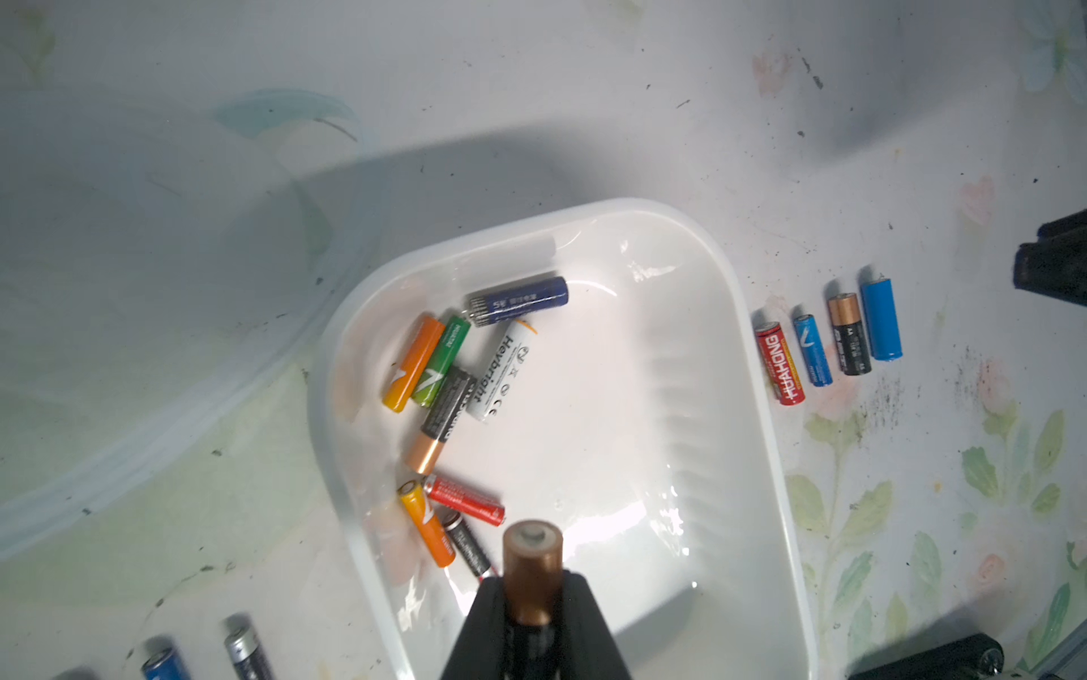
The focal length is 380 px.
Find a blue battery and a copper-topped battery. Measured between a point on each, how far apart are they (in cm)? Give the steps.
Blue battery: pixel (805, 327), depth ~ 22.4 cm
Copper-topped battery: pixel (534, 536), depth ~ 8.3 cm
Gap across the image ~ 16.9 cm
Depth gap = 22.4 - 8.3 = 14.1 cm
Total distance = sqrt(gap across the image**2 + depth gap**2) = sqrt(16.9**2 + 14.1**2) = 22.0 cm
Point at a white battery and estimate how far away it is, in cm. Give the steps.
Location: (504, 369)
Edge pixels: (477, 419), (527, 324)
Span in pixels = sqrt((527 - 477)**2 + (419 - 324)**2) = 107 px
Actual span ~ 4.8 cm
Depth = focal length * actual span / span in pixels = 380 * 4.8 / 107 = 17.0 cm
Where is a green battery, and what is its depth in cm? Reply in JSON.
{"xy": [458, 327], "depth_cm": 17.5}
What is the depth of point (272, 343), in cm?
16.5
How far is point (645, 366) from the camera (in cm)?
20.8
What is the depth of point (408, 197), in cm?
17.3
